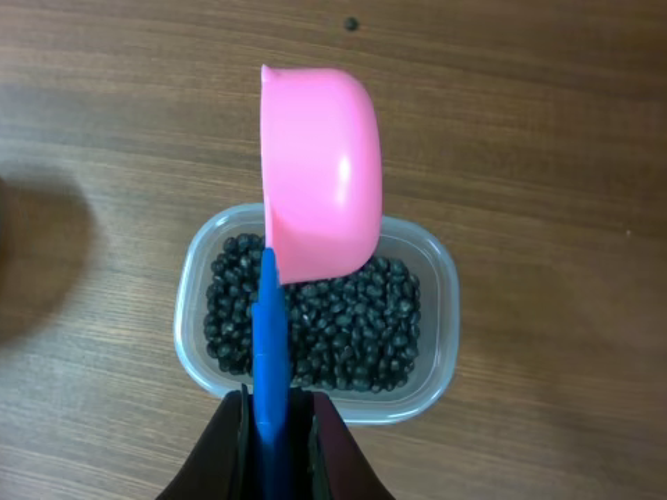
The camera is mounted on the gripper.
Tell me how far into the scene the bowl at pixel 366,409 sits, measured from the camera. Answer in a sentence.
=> Measured from the camera, the bowl at pixel 366,409 is 9.6in away.
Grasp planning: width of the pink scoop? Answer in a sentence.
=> To fit around the pink scoop, the fingers should spread 1.3in.
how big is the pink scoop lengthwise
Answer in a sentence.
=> At its longest, the pink scoop measures roughly 2.5in.
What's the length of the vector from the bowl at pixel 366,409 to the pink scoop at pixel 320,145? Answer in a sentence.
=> The straight-line distance between the bowl at pixel 366,409 and the pink scoop at pixel 320,145 is 6.7in.
